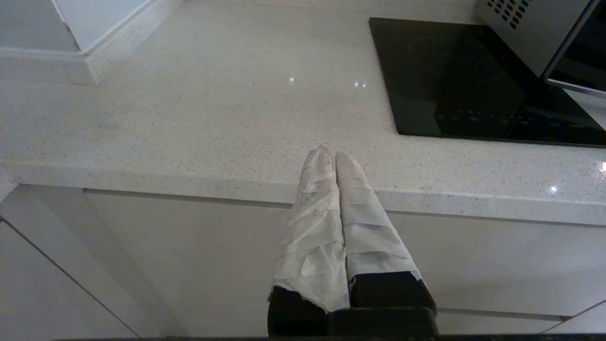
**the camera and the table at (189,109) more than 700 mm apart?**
nope

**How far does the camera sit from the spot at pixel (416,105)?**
approx. 474 mm

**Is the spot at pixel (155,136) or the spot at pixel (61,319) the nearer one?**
the spot at pixel (155,136)

